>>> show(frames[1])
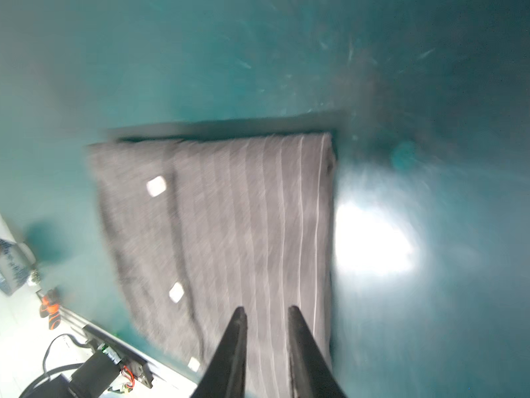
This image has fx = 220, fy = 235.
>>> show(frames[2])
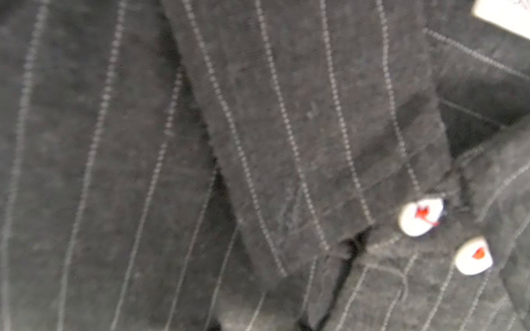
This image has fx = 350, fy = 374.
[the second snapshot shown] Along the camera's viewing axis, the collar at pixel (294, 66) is 7 centimeters out.
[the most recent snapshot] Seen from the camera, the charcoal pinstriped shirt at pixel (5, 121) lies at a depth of 7 centimeters.
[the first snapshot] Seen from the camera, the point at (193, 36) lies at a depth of 14 centimeters.
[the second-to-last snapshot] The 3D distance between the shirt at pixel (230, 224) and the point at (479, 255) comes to 14 centimeters.
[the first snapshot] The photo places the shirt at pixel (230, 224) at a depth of 16 centimeters.
